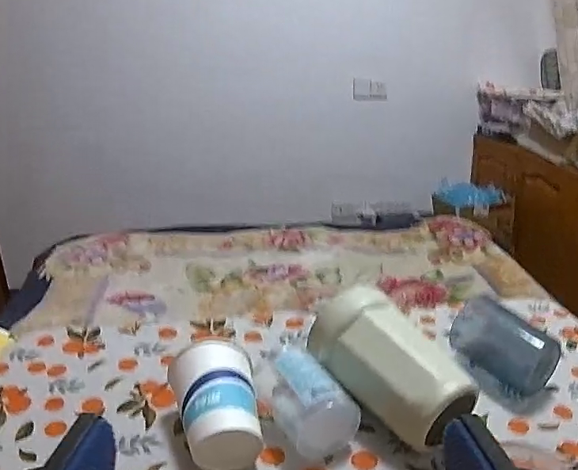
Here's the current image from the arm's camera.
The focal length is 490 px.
Q: Where in the image can you see the blue-grey cup?
A: column 505, row 346
Q: Locate a cream tumbler and estimate the distance from the camera (feet).
A: column 389, row 378, 1.1 ft
Q: does the spot at pixel column 547, row 226 exceed 2.5 ft in distance from the camera
(Y/N)
A: Y
